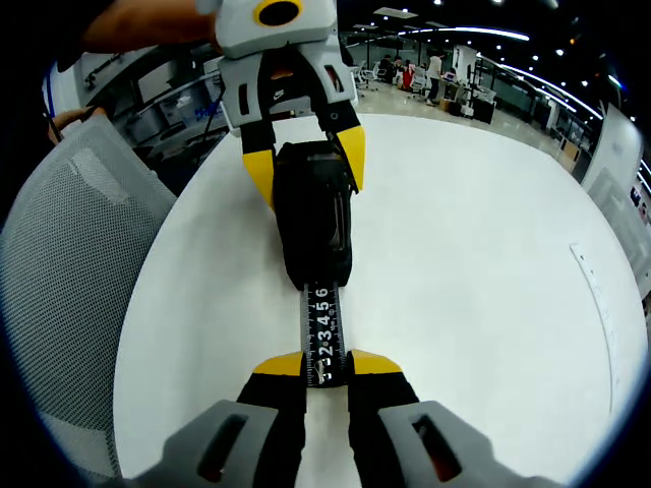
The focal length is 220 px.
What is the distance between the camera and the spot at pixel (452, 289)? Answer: 15.1 cm.
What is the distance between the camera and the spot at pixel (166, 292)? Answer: 15.6 cm.
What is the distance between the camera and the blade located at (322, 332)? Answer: 12.3 cm.
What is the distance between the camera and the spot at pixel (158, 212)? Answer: 22.5 cm.
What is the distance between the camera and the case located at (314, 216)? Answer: 11.7 cm.
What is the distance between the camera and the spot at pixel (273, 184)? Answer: 12.4 cm.
